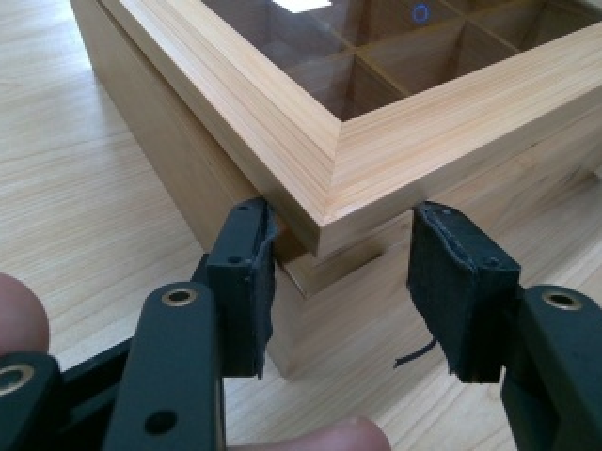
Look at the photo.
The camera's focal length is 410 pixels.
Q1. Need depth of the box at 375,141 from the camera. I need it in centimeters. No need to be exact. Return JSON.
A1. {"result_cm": 9}

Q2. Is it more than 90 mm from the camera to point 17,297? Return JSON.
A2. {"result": false}

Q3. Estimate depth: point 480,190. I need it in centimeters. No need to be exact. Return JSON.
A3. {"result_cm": 13}

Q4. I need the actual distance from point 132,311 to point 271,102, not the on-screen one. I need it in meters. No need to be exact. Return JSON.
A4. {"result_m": 0.12}

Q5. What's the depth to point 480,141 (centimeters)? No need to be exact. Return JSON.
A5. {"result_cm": 9}

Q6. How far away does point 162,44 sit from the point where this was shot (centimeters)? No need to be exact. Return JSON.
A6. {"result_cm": 11}

